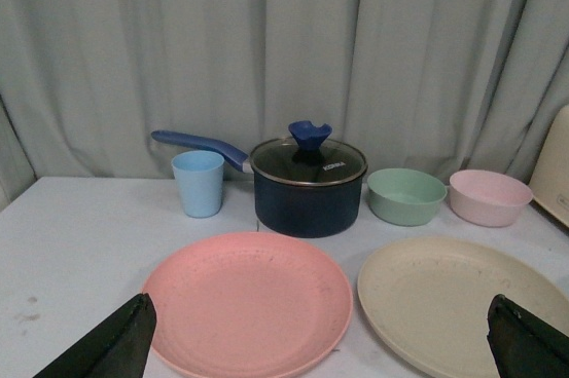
Query: Tell me the along-axis distance from the gripper's tips to the pink plate at <247, 307>.
Result: 10.4 inches.
Query: Relative move from jaws to the beige plate at <466, 309>?
Result: Roughly 8.0 inches to the right, 10.0 inches down and 10.3 inches forward.
Query: In this camera frame, is the pink plate at <247, 307> above or below where the gripper is pointing, i.e. should it move up or down?
Result: In the picture, down.
Query: How far is the pink plate at <247, 307> displaced sideways from the gripper fingers?
Result: About 1.6 inches to the left, I think.
